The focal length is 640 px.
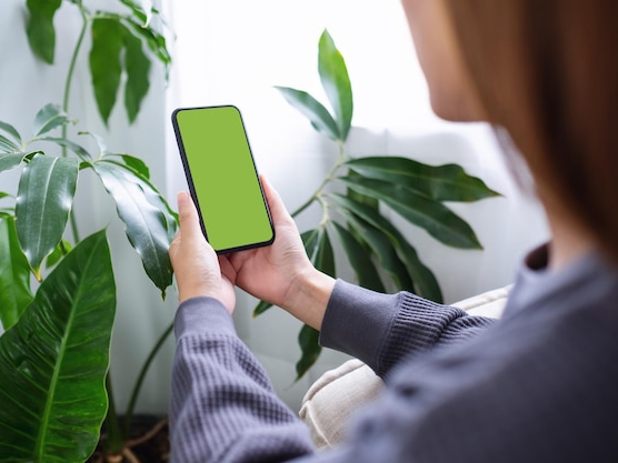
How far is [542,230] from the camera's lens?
1134 millimetres

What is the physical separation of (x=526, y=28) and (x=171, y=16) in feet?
3.51

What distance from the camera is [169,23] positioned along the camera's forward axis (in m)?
1.21

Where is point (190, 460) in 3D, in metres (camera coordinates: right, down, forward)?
(-0.08, 0.15, 0.42)

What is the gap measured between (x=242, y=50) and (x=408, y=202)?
0.44m

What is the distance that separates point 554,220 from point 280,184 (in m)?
0.95

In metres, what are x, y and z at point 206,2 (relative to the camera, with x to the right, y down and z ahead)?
(-0.20, -0.44, 1.21)

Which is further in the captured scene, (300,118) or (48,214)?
(300,118)

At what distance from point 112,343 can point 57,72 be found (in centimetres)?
60

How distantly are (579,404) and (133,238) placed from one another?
497 millimetres

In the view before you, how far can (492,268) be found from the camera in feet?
3.82

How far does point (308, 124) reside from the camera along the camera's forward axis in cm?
125

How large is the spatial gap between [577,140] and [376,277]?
83cm

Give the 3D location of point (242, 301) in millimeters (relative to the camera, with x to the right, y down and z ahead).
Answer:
(-141, 150, 1358)

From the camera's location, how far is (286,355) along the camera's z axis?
1.35 m

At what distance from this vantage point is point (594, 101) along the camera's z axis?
27cm

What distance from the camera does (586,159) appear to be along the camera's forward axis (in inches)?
10.9

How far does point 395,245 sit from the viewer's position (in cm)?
112

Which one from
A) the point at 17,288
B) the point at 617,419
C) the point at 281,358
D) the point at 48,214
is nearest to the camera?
the point at 617,419

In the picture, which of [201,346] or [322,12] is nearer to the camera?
[201,346]

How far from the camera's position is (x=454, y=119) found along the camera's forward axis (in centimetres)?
46

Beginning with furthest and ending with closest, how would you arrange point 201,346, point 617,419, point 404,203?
point 404,203 > point 201,346 > point 617,419

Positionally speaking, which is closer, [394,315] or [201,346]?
[201,346]
